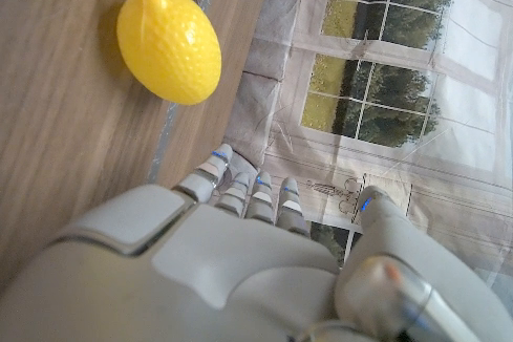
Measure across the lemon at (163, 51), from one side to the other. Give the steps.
True size ≈ 5.2 cm
Edge pixels: (138, 79), (202, 11)
Size in pixels = √((202 − 138)² + (79 − 11)²) = 93 px
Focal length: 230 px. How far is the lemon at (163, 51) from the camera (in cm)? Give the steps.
Distance from the camera = focal length × true size ÷ size in pixels = 230 × 5.2 ÷ 93 = 12.9 cm
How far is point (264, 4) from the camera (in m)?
0.515
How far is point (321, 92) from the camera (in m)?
0.502
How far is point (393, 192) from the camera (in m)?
0.495
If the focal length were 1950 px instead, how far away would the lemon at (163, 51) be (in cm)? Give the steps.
Distance from the camera = focal length × true size ÷ size in pixels = 1950 × 5.2 ÷ 93 = 109.0 cm
